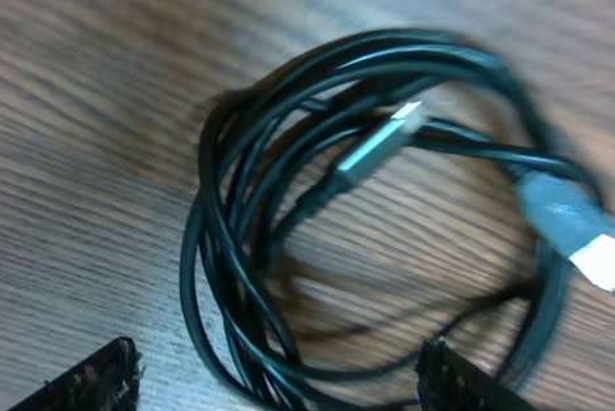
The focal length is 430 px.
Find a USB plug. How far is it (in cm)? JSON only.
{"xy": [567, 219], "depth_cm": 12.9}
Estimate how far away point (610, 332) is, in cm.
17.2
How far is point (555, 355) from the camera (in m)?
0.172
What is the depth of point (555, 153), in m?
0.143
